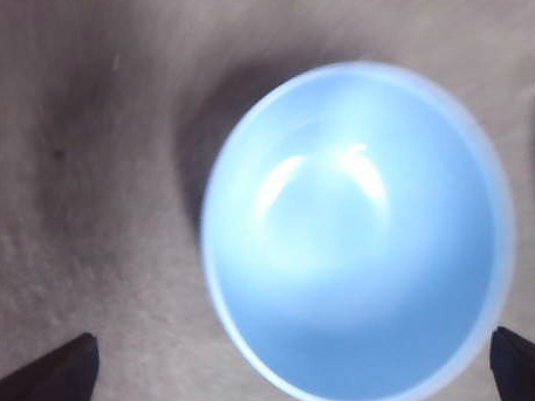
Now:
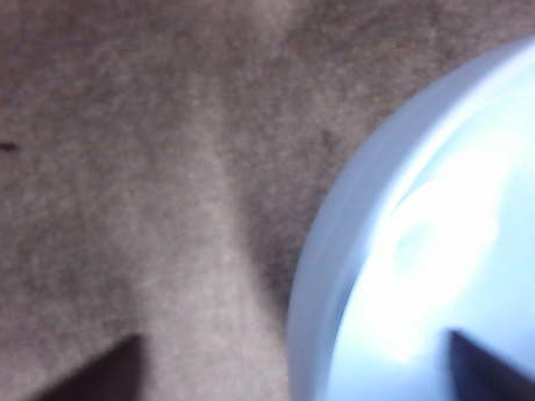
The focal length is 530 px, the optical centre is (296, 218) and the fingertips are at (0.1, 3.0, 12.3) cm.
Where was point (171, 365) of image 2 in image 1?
[145, 284]
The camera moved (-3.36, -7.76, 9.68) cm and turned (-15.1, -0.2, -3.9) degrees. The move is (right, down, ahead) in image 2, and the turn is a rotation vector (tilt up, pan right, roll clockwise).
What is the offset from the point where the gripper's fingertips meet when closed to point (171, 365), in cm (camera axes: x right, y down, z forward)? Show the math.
Match in image 1: (145, 284)
Lens distortion: small
With the camera's turn undone = (145, 284) rotated by (15.1, 0.2, 3.9) degrees = (147, 133)
Shift in y = 133 − 365 = -232 px
Pixels from centre = 133 − 218 = -85 px
Depth = (focal length × move down − pixels from centre × move ahead) ÷ shift = (530 × (-7.76) − (-85) × 9.68) ÷ (-232) = (-4112.8 − (-822.8)) ÷ (-232) = -3290 ÷ (-232) = 14.2 cm
Right of the camera = (x − centre x) × depth ÷ focal length = (171 − 296) × 14.2 ÷ 530 = -3.3 cm
Down from the camera = (y − centre y) × depth ÷ focal length = (365 − 218) × 14.2 ÷ 530 = 3.9 cm
Offset = (right, down, depth) − fingertips = (-3.3, 3.9, 14.2) − (0.1, 3.0, 12.3) = (-3.4, 0.9, 1.9) cm
Between the fingers? maybe
